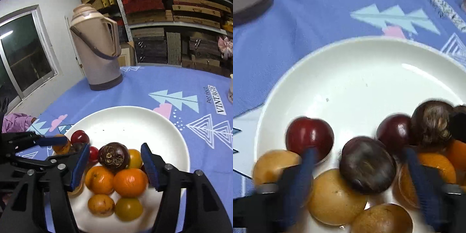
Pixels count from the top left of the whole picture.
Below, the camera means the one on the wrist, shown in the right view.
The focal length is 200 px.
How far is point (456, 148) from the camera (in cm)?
14.9
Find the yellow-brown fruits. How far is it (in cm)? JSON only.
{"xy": [336, 198], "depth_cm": 12.5}
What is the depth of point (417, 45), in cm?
23.3
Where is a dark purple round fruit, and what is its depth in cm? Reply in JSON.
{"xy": [367, 166], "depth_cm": 12.7}
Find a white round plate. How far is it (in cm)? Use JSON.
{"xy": [360, 73], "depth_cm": 22.9}
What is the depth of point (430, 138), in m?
0.14
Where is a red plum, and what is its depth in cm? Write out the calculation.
Location: (310, 138)
Endpoints: (287, 127), (332, 147)
Span in the image = sqrt((332 - 287)^2 + (147 - 127)^2) = 49 px
Real span: about 3.8 cm
Depth = focal length * real span / span in the image = 200 * 3.8 / 49 = 15.5 cm
